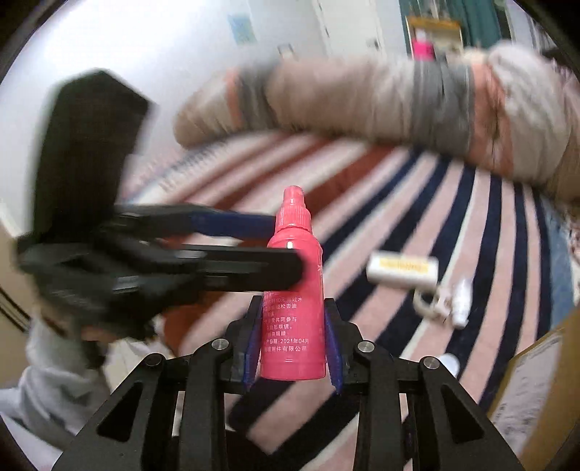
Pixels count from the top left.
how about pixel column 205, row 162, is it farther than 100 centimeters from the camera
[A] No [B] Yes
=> A
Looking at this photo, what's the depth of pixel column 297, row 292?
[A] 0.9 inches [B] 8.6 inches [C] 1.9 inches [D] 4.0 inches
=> D
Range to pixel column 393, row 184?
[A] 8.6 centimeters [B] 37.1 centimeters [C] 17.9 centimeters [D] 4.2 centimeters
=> B
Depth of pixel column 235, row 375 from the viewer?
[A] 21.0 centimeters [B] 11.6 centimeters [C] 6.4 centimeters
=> C
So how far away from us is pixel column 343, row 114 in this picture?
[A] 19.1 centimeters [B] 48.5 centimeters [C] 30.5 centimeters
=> B
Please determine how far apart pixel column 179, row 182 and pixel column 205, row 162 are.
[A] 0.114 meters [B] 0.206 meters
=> A
